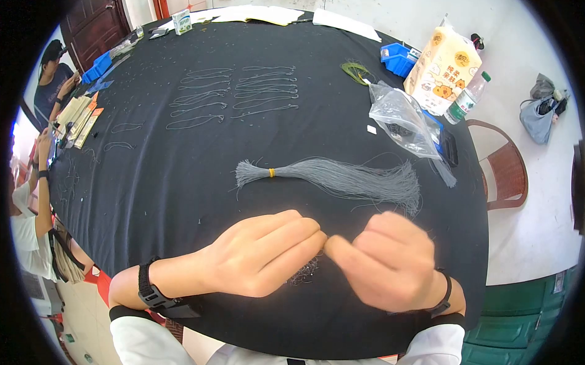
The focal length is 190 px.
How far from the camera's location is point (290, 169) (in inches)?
11.55

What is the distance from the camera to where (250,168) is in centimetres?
28.5

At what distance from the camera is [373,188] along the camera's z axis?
0.991 feet

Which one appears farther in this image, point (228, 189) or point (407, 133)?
point (407, 133)

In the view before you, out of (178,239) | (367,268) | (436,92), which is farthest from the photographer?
(436,92)

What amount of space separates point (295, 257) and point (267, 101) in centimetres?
32.0

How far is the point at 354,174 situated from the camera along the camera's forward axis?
30.6 cm

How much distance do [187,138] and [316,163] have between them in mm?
235

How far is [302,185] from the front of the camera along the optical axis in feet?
0.951

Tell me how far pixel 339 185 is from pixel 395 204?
110 mm

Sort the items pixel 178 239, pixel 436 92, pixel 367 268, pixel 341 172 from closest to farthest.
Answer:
pixel 367 268 < pixel 178 239 < pixel 341 172 < pixel 436 92

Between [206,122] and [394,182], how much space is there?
36.4cm

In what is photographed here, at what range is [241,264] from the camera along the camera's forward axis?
0.111 meters

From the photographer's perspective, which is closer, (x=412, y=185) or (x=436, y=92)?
(x=412, y=185)

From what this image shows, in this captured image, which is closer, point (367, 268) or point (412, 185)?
point (367, 268)

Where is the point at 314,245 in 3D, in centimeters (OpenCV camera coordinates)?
(1.5, 4.4, 12.6)

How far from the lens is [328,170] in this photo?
30.3 centimetres

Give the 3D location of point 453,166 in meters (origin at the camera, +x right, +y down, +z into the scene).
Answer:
(0.382, -0.042, 0.330)

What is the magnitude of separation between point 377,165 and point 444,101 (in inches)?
13.03

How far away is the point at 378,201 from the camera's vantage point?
0.296 meters

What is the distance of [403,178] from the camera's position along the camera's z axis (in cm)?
31.4

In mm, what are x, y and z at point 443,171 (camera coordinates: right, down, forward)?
(343, -28, 331)

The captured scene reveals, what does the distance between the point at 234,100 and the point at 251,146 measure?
0.121 metres
